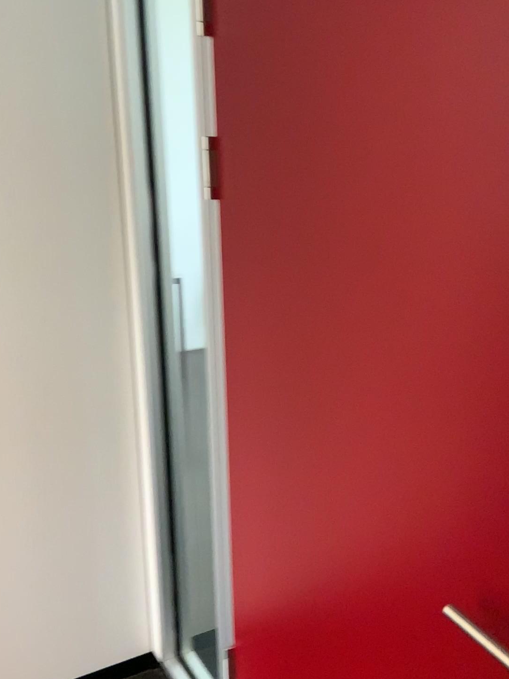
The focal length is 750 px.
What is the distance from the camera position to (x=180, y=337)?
2.05 m

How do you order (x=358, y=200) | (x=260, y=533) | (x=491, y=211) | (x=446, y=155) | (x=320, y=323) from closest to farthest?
(x=491, y=211)
(x=446, y=155)
(x=358, y=200)
(x=320, y=323)
(x=260, y=533)

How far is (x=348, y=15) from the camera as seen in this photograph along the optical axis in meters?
1.02

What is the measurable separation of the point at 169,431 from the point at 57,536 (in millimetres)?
425

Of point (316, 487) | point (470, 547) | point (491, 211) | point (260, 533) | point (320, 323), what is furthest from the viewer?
point (260, 533)

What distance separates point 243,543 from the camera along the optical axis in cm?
164

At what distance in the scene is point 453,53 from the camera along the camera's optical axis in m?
0.85

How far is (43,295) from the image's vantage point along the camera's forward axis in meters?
1.95

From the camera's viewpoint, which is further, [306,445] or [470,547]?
[306,445]

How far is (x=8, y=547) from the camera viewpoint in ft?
6.81

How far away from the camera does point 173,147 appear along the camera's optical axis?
1.90m

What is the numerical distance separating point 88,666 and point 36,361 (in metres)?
0.96

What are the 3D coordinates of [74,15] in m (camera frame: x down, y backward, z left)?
(-0.80, -1.83, 0.44)

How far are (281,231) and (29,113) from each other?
909 millimetres

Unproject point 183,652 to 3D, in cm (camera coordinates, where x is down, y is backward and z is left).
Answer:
(93, -229, 21)

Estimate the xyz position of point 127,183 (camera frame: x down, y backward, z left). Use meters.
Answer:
(-0.41, -1.98, 0.34)

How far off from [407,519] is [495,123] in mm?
551

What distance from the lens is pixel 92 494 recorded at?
2156 millimetres

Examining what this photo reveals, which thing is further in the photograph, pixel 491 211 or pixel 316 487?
pixel 316 487

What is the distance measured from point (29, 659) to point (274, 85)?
5.80 ft

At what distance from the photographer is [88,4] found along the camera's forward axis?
1.84 meters

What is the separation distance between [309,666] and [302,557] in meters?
0.22

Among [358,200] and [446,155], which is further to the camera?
[358,200]
